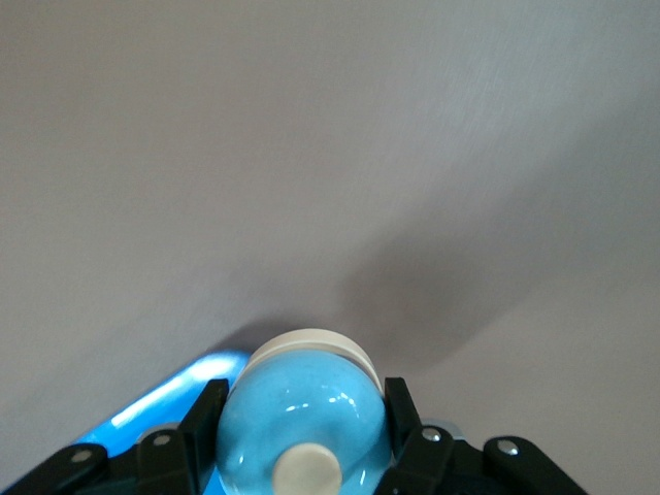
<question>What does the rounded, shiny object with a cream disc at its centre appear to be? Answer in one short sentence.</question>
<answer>It looks like a light blue bell with a cream button and rim.</answer>
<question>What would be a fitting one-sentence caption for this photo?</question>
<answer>A glossy light blue dome sits between two black gripper fingers over a plain grey surface.</answer>
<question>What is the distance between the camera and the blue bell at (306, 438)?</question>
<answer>11.2 centimetres</answer>
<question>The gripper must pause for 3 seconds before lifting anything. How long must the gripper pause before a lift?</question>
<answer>3 seconds</answer>
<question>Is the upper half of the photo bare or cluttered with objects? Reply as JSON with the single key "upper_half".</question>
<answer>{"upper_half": "bare"}</answer>
